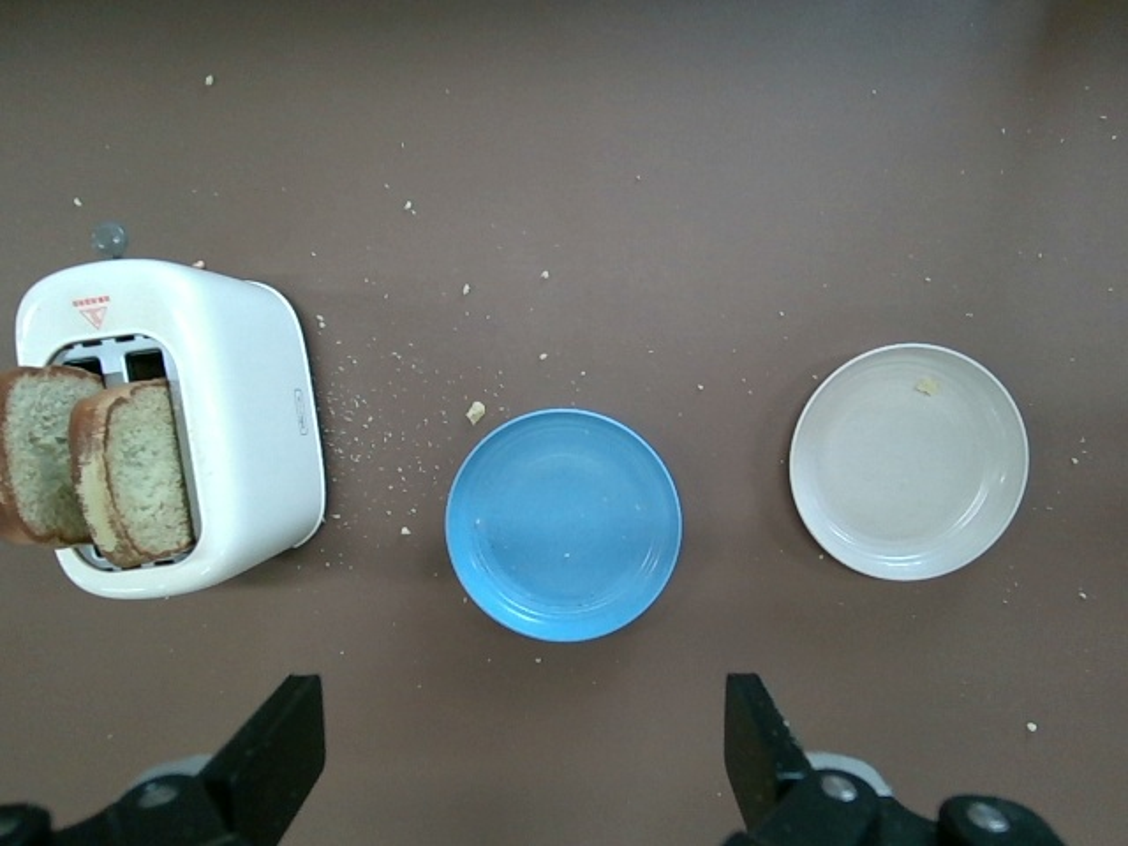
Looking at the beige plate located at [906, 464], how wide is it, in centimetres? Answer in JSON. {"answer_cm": 19.5}
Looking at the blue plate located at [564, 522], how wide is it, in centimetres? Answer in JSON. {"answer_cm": 20.0}
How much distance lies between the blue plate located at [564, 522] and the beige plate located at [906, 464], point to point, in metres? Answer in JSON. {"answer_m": 0.290}
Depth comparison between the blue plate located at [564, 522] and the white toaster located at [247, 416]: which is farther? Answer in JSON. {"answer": "blue plate"}
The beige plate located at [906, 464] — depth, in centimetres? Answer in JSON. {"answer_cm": 56.5}
